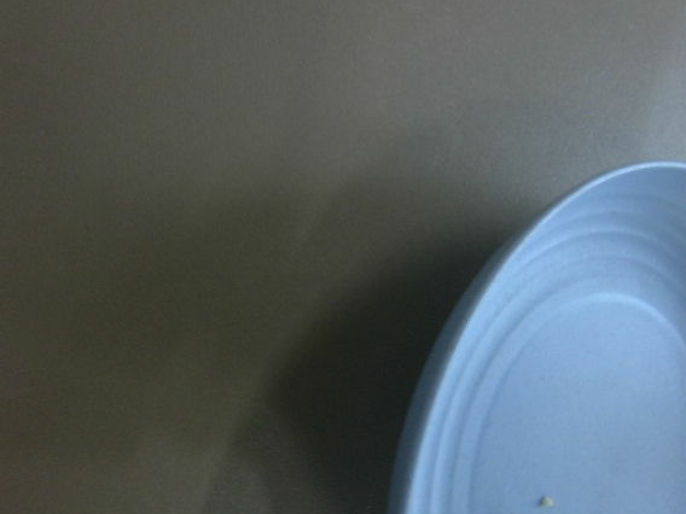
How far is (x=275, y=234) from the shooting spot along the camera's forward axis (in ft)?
0.576

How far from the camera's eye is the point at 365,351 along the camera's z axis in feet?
0.620

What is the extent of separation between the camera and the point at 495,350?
7.39 inches

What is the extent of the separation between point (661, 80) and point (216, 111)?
0.193 m

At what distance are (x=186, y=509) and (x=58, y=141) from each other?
0.367 ft

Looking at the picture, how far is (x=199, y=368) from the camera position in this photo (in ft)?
0.552

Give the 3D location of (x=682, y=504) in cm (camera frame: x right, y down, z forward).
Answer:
(14.1, 10.3, 23.1)

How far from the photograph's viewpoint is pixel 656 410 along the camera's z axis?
22.6cm

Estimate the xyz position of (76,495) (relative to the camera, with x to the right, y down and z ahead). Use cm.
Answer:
(-7.4, 6.6, 15.6)

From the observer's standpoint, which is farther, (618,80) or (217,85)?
(618,80)

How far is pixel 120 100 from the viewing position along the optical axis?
0.513 ft

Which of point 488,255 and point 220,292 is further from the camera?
point 488,255

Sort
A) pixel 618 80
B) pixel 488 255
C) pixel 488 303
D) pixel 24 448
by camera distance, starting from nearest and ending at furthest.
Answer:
pixel 24 448 < pixel 488 303 < pixel 488 255 < pixel 618 80

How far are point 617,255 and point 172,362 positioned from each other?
159mm

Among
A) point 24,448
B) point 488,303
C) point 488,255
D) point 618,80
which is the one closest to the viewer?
point 24,448

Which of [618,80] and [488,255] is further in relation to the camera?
[618,80]

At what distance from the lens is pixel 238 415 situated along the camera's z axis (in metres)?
0.173

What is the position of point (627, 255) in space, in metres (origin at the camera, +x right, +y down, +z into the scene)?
(0.105, -0.001, 0.206)

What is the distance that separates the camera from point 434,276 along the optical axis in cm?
19.9

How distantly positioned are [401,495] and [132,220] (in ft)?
0.346

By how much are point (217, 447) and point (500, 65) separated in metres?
0.164

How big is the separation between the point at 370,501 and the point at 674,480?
134mm

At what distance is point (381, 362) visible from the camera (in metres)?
0.191
